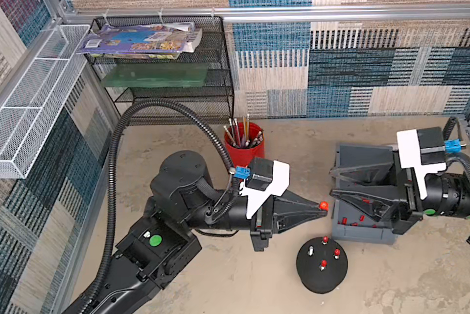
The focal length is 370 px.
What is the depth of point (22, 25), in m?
0.833
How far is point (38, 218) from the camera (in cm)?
86.5
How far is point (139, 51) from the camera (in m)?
0.808
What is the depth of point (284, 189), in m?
0.443
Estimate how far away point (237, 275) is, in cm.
90.7
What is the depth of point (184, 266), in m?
0.492
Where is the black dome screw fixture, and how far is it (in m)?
(322, 262), 0.784 m
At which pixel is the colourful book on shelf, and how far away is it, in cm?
(161, 40), 83.6 cm
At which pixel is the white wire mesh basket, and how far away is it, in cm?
(7, 146), 71.3 cm
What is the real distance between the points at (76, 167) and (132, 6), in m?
0.461
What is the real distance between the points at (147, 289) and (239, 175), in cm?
17.8
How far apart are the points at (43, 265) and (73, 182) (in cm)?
23.0
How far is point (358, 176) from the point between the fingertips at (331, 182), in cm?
4.7
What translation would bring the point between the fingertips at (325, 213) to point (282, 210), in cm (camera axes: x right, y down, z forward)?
-6.1, -0.8, -2.9
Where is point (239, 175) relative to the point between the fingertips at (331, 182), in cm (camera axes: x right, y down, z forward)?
-11.4, -1.1, -3.6
